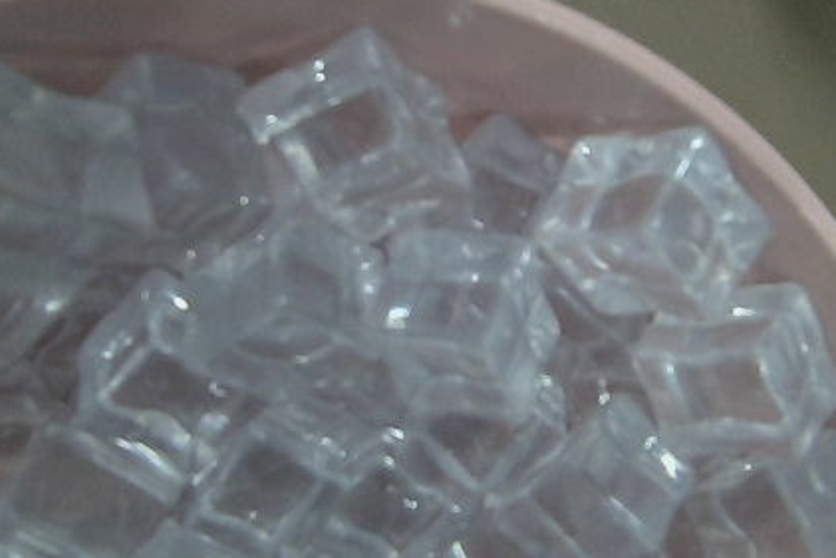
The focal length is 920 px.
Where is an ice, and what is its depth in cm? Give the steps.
Location: (648, 225)
Opposite edges: (535, 221), (767, 221)
Size in pixels = 767 - 535 = 232 px
True size ≈ 3.3 cm
Distance from the camera = focal length · true size / size in pixels = 920 · 3.3 / 232 = 13.1 cm
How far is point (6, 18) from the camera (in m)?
0.099
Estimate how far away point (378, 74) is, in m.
0.126
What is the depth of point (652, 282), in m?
0.135
